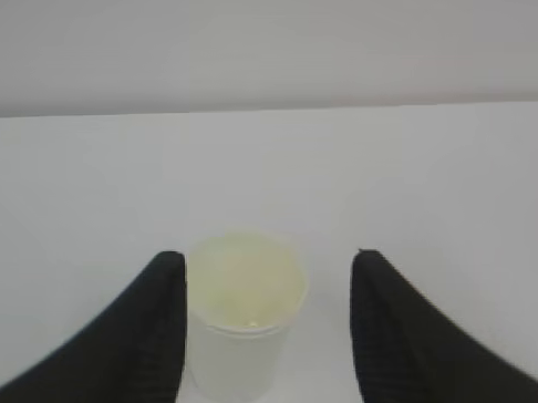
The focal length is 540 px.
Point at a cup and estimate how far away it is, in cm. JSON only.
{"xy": [246, 279], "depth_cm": 33.3}
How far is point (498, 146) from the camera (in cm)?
57.2
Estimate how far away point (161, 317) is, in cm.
9.5
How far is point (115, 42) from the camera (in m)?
0.535
